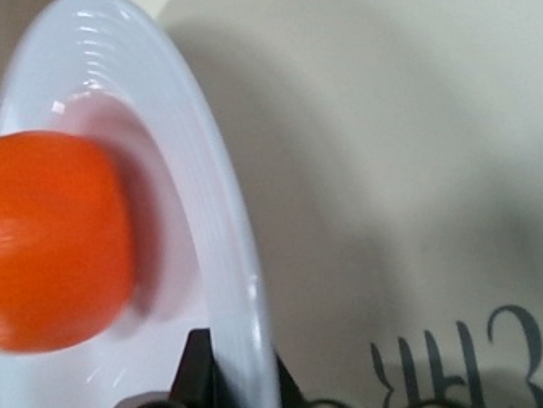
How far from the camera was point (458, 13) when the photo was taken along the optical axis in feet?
0.437

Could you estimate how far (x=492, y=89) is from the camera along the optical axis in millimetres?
131

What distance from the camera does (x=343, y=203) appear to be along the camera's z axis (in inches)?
6.89

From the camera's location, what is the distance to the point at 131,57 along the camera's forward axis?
0.583 ft

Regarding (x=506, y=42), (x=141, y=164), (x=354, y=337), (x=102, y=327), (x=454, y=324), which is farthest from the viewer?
(x=102, y=327)

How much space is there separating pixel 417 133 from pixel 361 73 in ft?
0.076

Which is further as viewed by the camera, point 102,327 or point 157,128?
point 102,327

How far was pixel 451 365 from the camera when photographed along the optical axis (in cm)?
15.6

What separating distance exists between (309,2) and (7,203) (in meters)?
0.122

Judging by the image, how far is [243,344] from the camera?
0.133 metres

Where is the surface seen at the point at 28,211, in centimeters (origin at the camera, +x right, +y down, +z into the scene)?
(-8.2, 0.2, 21.3)

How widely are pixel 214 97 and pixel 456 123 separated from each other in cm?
10.0

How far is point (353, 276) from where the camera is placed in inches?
7.00

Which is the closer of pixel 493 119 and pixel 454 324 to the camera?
pixel 493 119

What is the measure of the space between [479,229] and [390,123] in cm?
3.4

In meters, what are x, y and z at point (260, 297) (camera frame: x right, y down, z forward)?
(-0.002, 0.019, 0.130)

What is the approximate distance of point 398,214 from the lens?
160mm

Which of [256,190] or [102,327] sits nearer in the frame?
[256,190]

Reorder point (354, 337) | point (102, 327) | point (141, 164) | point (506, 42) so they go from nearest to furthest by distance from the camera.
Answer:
point (506, 42), point (354, 337), point (141, 164), point (102, 327)

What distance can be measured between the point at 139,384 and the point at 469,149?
0.608 feet

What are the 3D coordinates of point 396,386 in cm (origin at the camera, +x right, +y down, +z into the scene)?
(3.3, 4.8, 17.3)

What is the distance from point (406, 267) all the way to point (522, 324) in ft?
0.106

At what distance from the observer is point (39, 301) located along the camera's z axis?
21.8 cm
